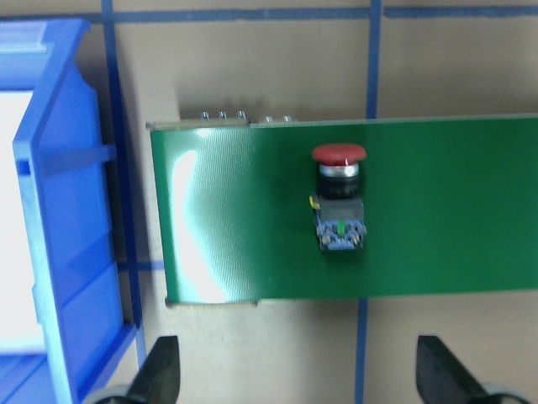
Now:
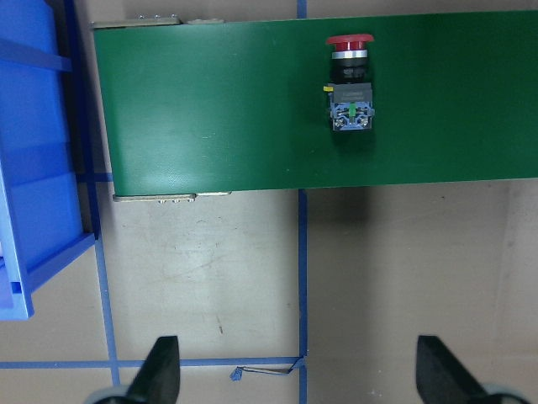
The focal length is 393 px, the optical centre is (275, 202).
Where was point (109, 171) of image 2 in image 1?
[153, 260]
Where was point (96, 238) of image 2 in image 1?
[137, 328]
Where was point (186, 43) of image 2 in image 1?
[250, 143]
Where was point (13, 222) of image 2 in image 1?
[65, 357]
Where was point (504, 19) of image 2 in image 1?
out of view
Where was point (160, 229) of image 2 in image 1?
[207, 319]
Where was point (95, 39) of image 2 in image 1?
[152, 138]
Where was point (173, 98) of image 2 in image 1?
[234, 202]
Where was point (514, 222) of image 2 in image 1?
out of view
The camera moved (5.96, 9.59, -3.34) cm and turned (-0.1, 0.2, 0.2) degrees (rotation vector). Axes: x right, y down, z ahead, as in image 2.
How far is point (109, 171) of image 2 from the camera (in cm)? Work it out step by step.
Match in image 1: (153, 260)
Lens distortion: small
Corrected for the turn = (153, 260) rotated by (0.1, -0.2, -0.2) degrees = (152, 260)
Parallax in y = 260 - 171 = 89 px
Pixels from centre = 260 - 202 = 58 px
Depth = (focal length * move down - pixels from centre * move ahead) / parallax = (393 * 9.59 - 58 * (-3.34)) / 89 = (3768.87 - (-193.72)) / 89 = 3962.59 / 89 = 44.5 cm
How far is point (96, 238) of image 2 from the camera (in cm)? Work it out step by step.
Match in image 1: (137, 328)
Lens distortion: small
Corrected for the turn = (137, 328) rotated by (0.1, -0.2, -0.2) degrees = (136, 328)
Parallax in y = 328 - 238 = 90 px
Pixels from centre = 328 - 202 = 126 px
Depth = (focal length * move down - pixels from centre * move ahead) / parallax = (393 * 9.59 - 126 * (-3.34)) / 90 = (3768.87 - (-420.84)) / 90 = 4189.71 / 90 = 46.6 cm
